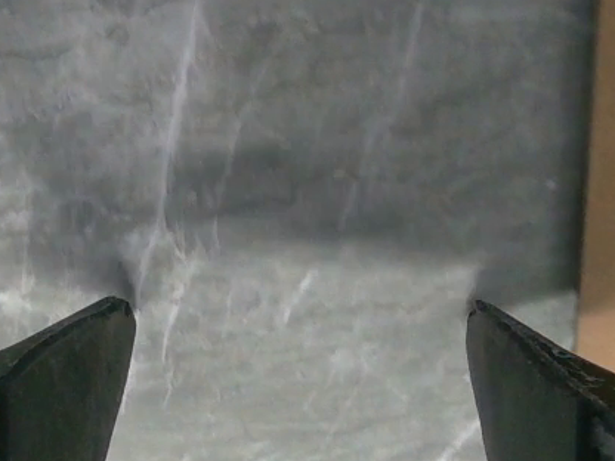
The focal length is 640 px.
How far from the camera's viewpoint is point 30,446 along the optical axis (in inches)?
3.90

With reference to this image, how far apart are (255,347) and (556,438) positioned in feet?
0.29

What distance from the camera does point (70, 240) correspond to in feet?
0.47

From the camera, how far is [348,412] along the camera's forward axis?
180 millimetres

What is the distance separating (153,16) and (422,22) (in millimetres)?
46

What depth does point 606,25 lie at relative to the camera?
0.10 meters

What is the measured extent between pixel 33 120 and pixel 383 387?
0.11 m

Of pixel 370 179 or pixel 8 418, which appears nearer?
pixel 8 418

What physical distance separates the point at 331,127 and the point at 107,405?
0.242ft

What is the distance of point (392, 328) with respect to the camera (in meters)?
0.16

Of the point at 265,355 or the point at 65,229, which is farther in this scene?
the point at 265,355

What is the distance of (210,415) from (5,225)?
79 mm

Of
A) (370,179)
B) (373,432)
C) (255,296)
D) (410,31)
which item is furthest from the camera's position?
(373,432)

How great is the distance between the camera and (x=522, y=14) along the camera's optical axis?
0.349 ft

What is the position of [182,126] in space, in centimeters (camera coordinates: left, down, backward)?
(2.4, -2.0, -12.4)

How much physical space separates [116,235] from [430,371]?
3.40 inches

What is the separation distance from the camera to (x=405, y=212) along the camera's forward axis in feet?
0.44

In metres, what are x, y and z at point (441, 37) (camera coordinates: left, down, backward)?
(-0.023, -0.033, -0.110)

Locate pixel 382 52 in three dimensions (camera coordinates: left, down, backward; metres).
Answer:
(-0.013, -0.031, -0.112)

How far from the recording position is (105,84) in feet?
0.39

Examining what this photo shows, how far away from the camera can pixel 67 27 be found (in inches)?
4.43

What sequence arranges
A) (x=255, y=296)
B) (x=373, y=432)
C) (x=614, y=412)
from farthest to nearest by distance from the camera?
1. (x=373, y=432)
2. (x=255, y=296)
3. (x=614, y=412)
